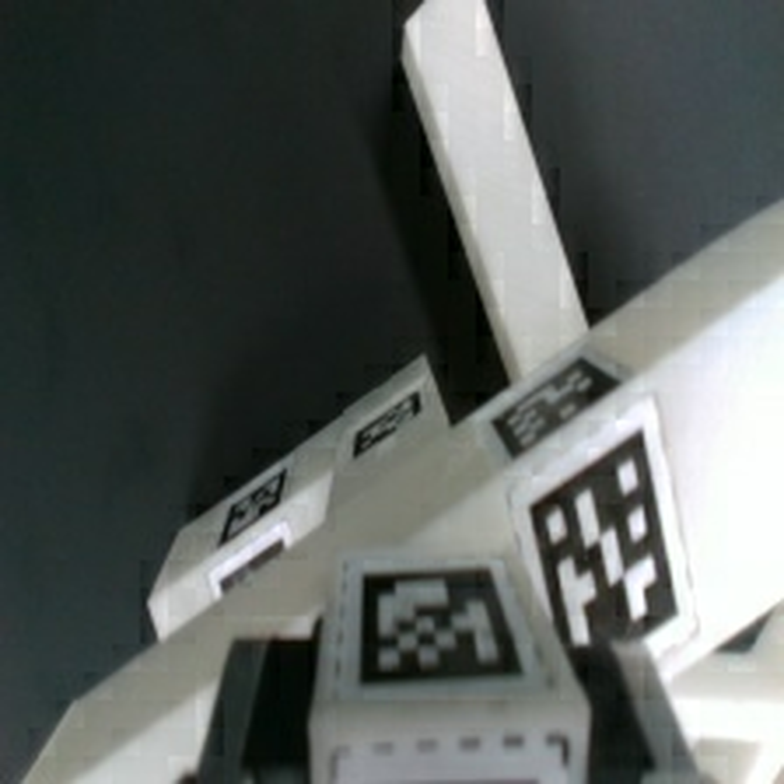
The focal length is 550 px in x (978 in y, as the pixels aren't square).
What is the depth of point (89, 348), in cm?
18.4
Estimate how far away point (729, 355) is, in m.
0.092
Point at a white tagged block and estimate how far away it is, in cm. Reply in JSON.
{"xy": [453, 61], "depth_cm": 14.9}
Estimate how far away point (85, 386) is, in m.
0.185
